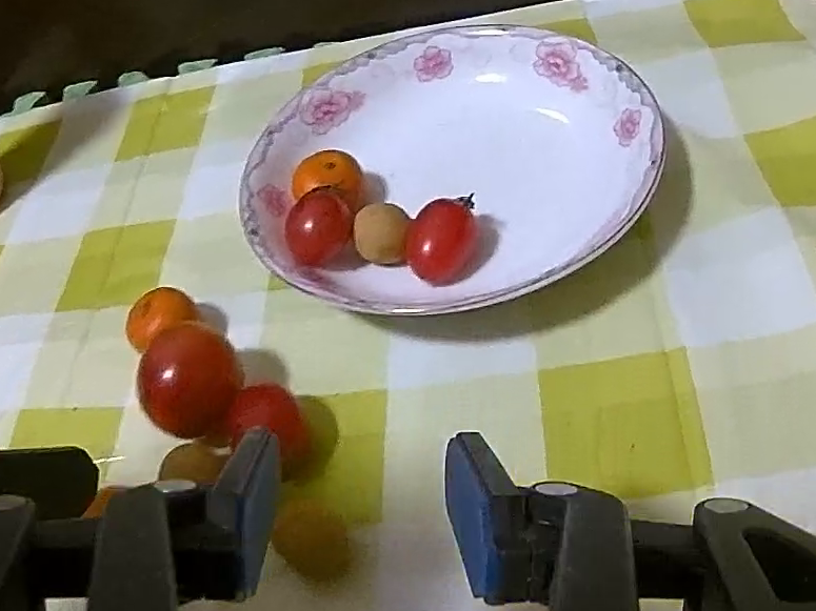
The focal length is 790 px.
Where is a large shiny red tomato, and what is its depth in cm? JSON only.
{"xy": [192, 371], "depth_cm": 27.5}
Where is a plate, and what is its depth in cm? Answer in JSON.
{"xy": [531, 119], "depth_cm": 35.9}
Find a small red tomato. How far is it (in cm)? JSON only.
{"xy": [443, 233], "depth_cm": 29.7}
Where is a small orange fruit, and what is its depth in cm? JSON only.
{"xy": [162, 309], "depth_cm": 31.3}
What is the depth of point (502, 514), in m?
0.102
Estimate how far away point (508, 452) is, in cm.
26.0
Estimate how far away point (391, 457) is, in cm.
27.1
